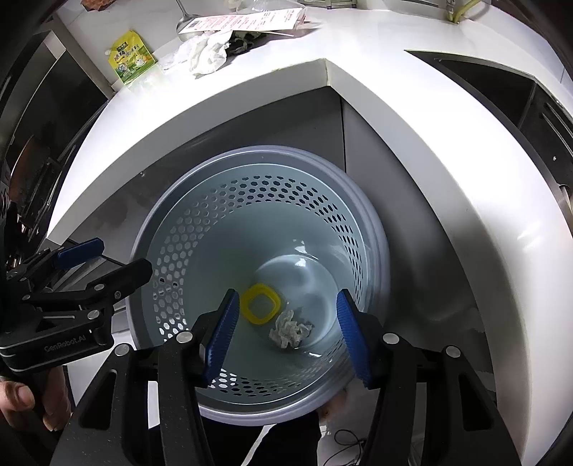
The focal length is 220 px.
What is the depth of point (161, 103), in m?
0.198
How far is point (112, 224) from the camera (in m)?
0.275
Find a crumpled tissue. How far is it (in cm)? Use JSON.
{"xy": [289, 329], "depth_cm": 35.5}
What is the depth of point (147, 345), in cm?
17.3
